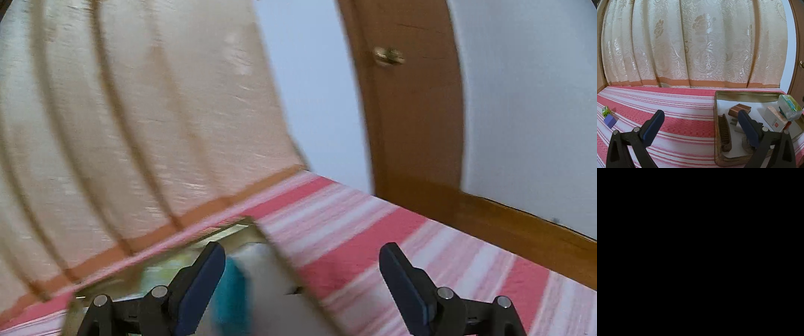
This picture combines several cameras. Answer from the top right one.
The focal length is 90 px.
How far is the brown comb at (724,129) to the white plug at (737,126)?
(A) 0.011 meters
(B) 0.018 meters
(C) 0.031 meters
(D) 0.007 meters
Answer: (C) 0.031 meters
From where the camera is, is the red-and-white striped cloth at (680,116) the more distant one compared to the white plug at (737,126)?
(A) Yes
(B) No
Answer: (A) Yes
what is distance of the brown comb at (724,129) to the camera
(A) 0.164 meters
(B) 0.086 meters
Answer: (A) 0.164 meters
